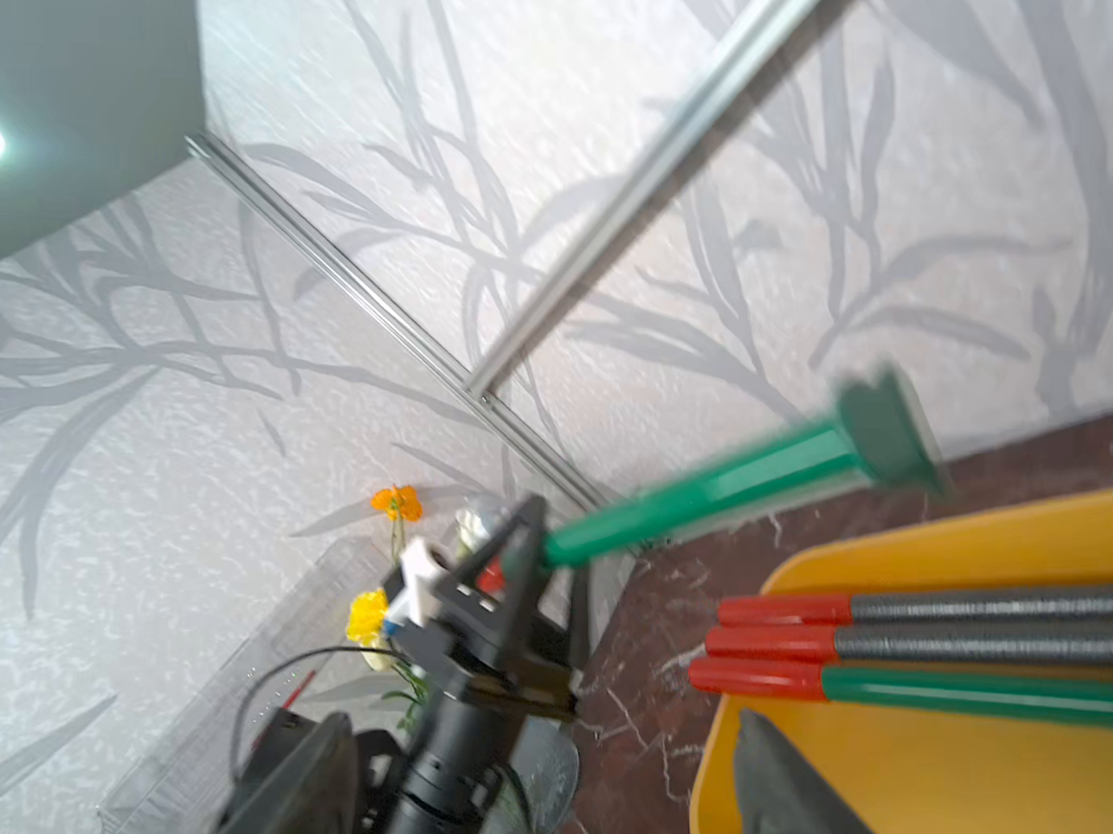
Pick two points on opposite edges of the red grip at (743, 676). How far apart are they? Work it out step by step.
Physical span ≈ 10.3 cm
Edge pixels: (688, 672), (820, 682)
Apparent span = √((820 - 688)² + (682 - 672)²) = 132 px
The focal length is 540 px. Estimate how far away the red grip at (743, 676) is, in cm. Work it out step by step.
Distance from the camera = focal length × physical span / apparent span = 540 × 10.3 / 132 = 42.1 cm
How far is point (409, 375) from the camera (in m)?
0.888
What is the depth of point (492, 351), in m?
0.784
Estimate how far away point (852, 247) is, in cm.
48.3
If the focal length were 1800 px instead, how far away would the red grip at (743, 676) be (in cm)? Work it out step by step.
Distance from the camera = focal length × physical span / apparent span = 1800 × 10.3 / 132 = 140.5 cm
